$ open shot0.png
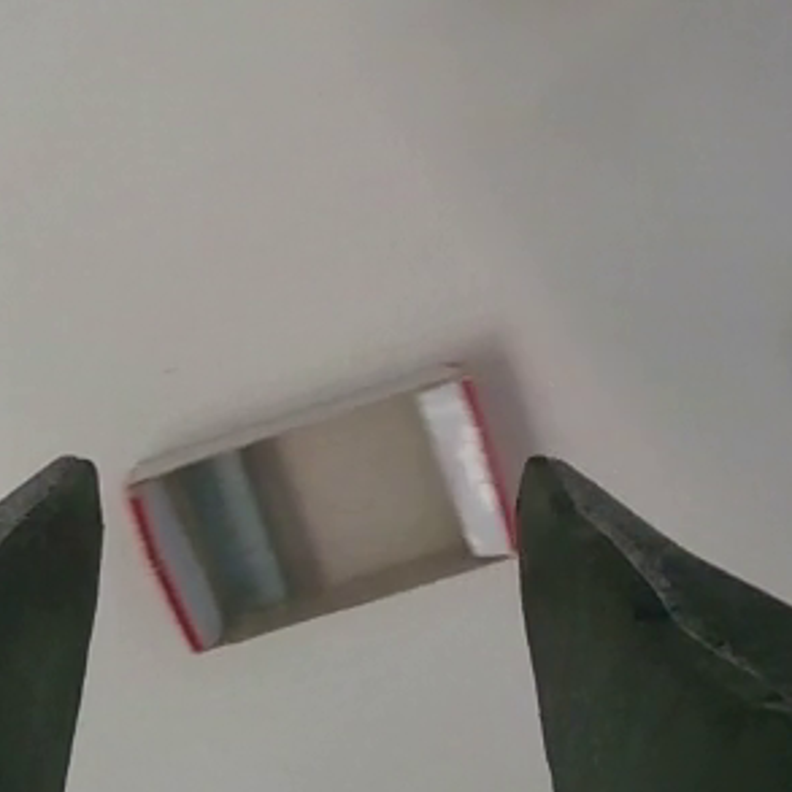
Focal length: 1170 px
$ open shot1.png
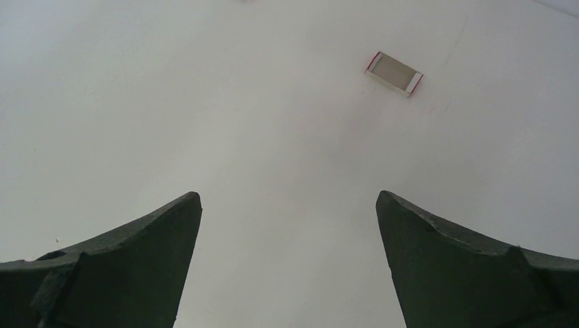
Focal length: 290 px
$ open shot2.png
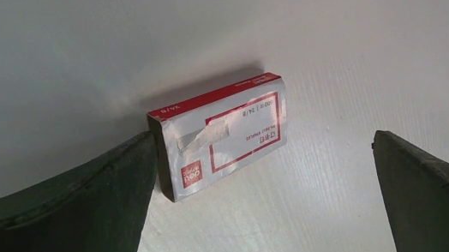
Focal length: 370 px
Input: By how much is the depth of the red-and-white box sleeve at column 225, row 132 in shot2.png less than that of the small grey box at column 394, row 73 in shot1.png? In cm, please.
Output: 23 cm
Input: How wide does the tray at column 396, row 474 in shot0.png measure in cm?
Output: 4 cm
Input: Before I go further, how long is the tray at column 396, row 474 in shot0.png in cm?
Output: 7 cm
